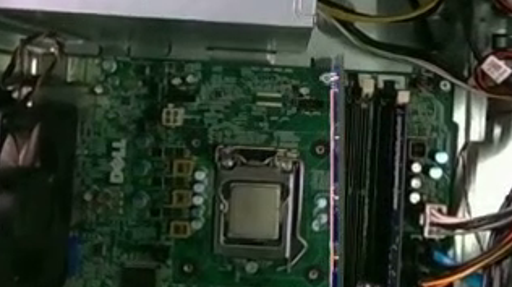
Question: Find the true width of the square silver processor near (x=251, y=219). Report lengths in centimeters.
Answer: 3.1 centimeters.

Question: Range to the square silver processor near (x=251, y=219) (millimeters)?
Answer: 381 millimeters.

